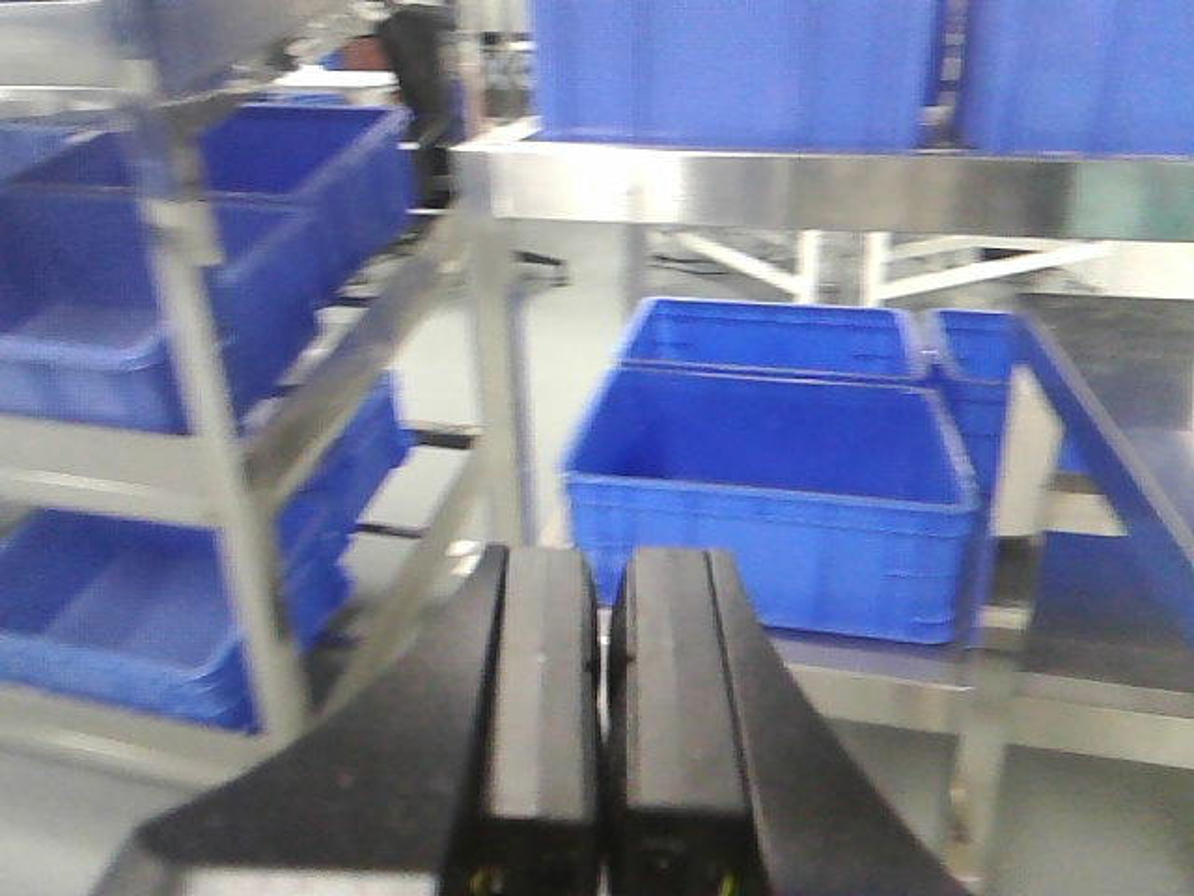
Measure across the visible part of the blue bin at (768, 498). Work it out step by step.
Physical size ~ 39.5 cm
Edges: (566, 475), (975, 522)
Size in the image = sqrt((975 - 566)**2 + (522 - 475)**2) = 412 px
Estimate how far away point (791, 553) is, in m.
0.920
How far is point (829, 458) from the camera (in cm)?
118.2
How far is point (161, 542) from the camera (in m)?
1.361
